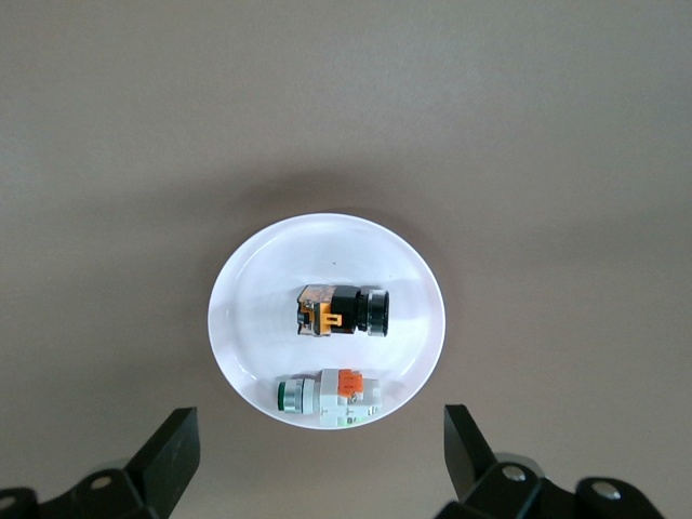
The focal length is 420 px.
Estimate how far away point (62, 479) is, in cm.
38.5
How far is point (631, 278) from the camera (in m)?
0.338
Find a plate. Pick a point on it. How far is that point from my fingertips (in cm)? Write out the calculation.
Where the fingertips would meet: at (320, 413), depth ≈ 16.4 cm
Plate: at (243, 281), depth ≈ 32.9 cm
Ahead = object depth − fingertip depth = 32.9 − 16.4 = 16.5 cm
Right of the fingertips ≈ -7.1 cm
Down from the fingertips ≈ -4.4 cm
Straight-line distance = √(ahead² + right² + down²) = √(16.5² + (-7.1)² + (-4.4)²) = 18.5 cm
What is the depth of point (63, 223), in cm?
31.7
